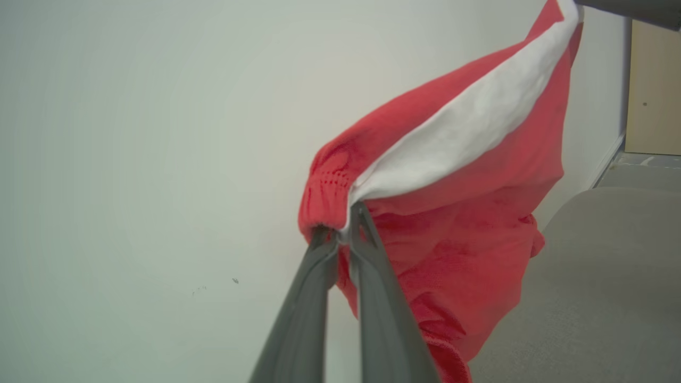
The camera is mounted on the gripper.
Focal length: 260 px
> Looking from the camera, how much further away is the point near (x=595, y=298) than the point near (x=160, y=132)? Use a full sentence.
The distance from the camera to the point near (x=595, y=298) exceeds that to the point near (x=160, y=132) by 12.9 cm.
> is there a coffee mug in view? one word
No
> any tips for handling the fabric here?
Keep a firm pinch on it and move slowly so it doesn't slip or snag.
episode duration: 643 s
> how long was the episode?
643 s
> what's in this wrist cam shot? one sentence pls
A gripper is pinching a red garment-like cloth with a white stripe in front of a plain pale surface.
